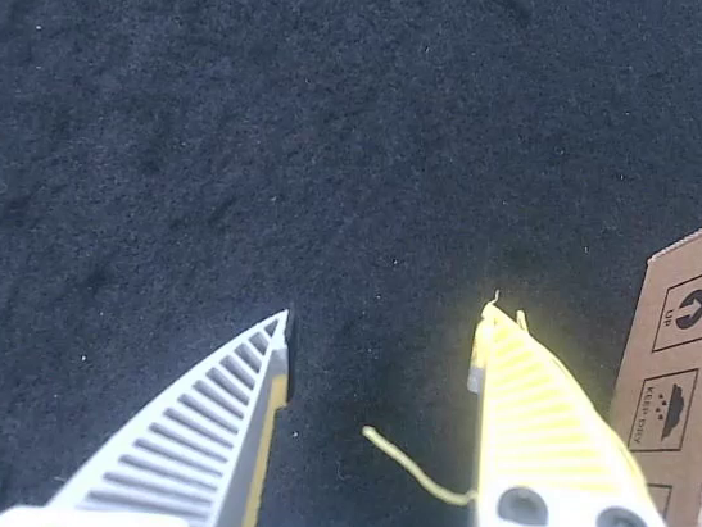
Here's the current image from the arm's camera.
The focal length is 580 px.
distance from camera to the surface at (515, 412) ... 10.2 centimetres.
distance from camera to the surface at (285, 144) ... 19.0 centimetres.
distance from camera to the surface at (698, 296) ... 15.9 centimetres.
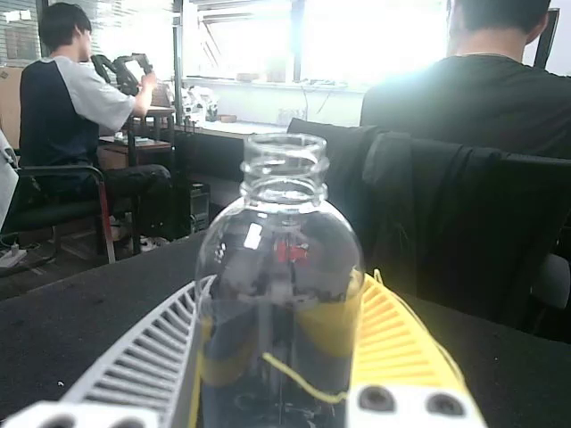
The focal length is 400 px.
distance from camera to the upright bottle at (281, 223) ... 9.3 centimetres.
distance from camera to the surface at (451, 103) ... 64.4 centimetres.
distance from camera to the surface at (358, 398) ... 7.5 centimetres.
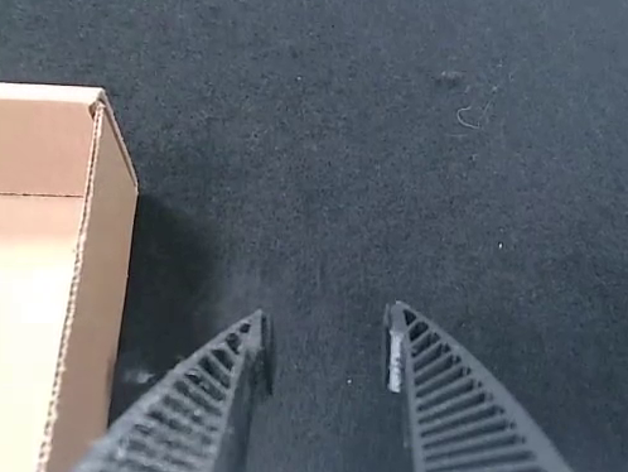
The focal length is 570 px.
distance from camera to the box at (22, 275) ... 19.6 centimetres.
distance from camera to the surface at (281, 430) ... 17.7 centimetres.
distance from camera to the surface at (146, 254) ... 20.3 centimetres.
